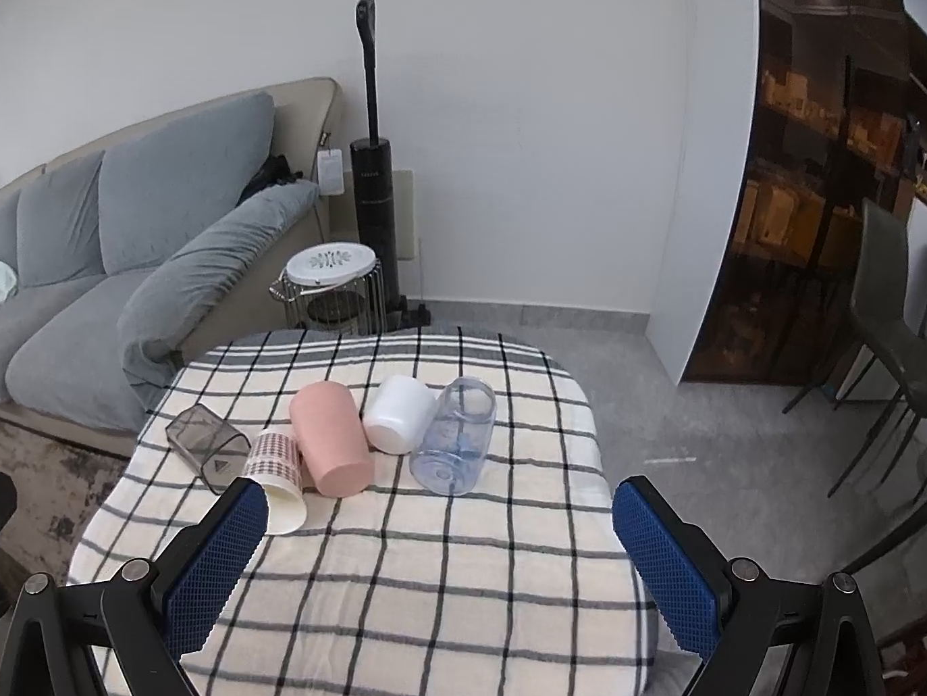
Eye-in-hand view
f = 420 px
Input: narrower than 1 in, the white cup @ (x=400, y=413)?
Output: No
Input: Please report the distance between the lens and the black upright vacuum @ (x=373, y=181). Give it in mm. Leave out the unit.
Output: 1012
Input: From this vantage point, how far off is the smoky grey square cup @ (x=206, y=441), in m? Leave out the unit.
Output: 0.371
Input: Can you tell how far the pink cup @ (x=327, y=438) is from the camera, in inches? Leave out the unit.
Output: 14.9
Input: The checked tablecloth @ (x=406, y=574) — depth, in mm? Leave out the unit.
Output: 327
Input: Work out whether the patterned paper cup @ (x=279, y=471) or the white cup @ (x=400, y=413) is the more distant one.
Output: white cup
